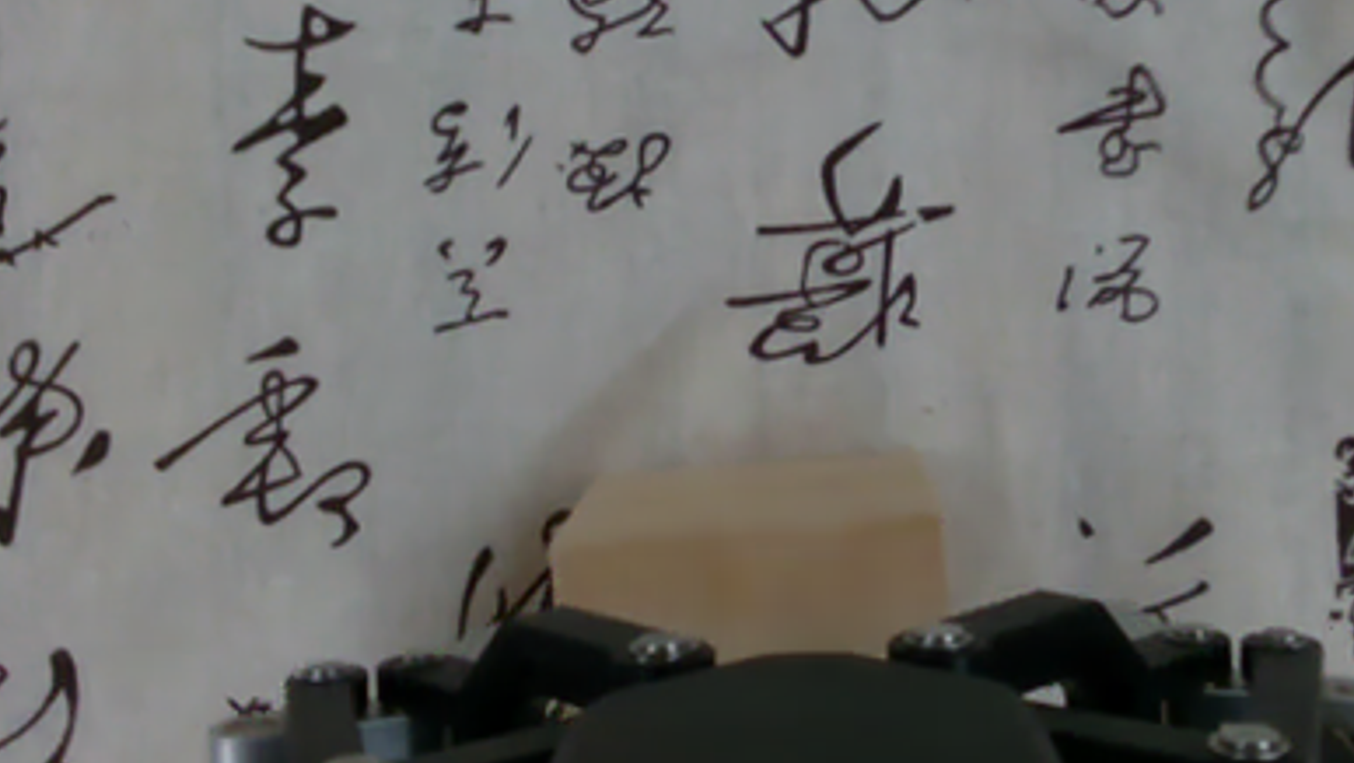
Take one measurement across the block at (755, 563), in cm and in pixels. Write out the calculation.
Real span ≈ 5.8 cm
Edge pixels: (555, 578), (943, 550)
Span in the image = sqrt((943 - 555)^2 + (578 - 550)^2) = 389 px
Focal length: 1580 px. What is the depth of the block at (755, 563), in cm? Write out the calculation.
Depth = focal length * real span / span in the image = 1580 * 5.8 / 389 = 23.6 cm
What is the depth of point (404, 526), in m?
0.295
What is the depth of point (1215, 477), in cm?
29.5
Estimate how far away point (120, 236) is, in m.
0.295
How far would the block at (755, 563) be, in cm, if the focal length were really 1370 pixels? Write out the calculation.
Depth = focal length * real span / span in the image = 1370 * 5.8 / 389 = 20.4 cm
